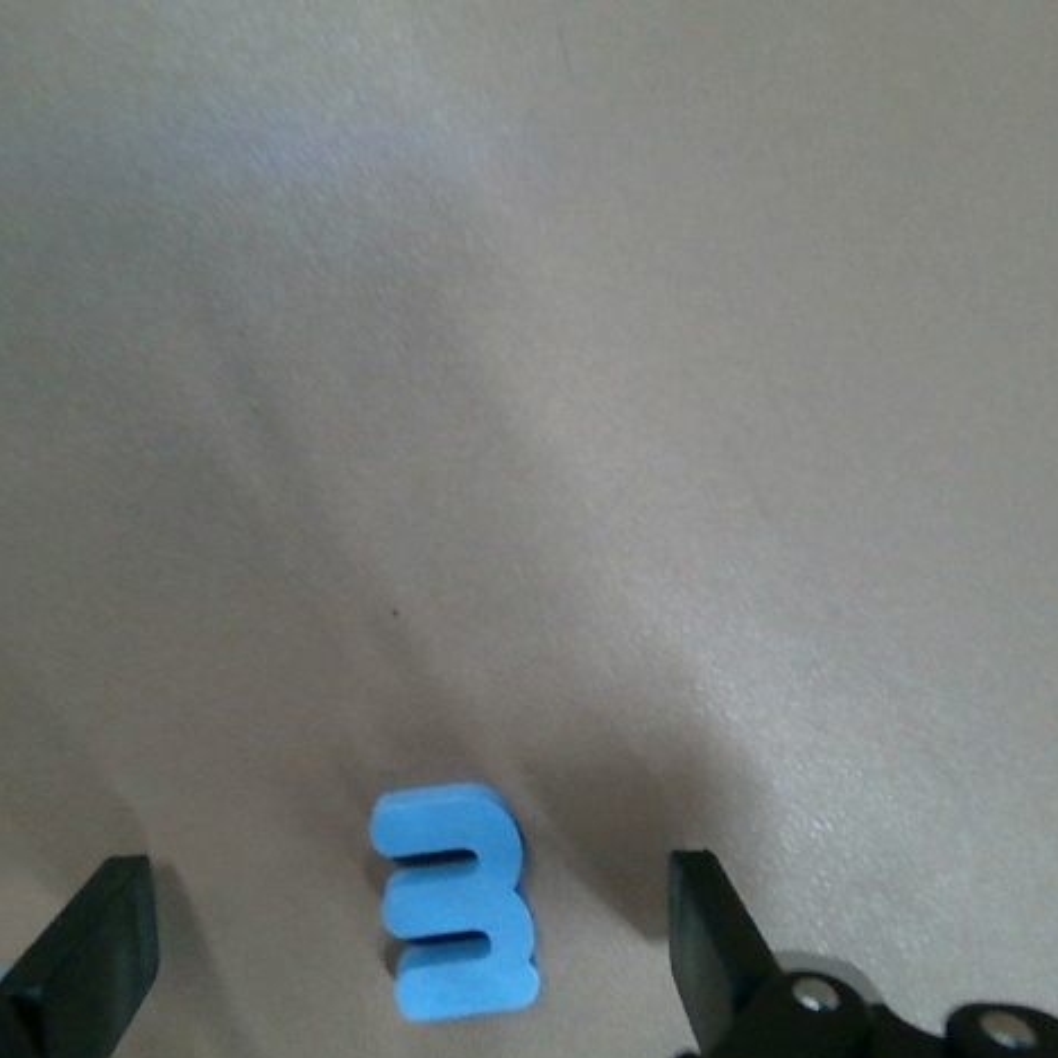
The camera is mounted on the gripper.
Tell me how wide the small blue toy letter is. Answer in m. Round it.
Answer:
0.02 metres
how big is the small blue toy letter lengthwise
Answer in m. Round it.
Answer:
0.04 metres
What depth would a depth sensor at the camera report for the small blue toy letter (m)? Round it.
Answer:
0.14 metres
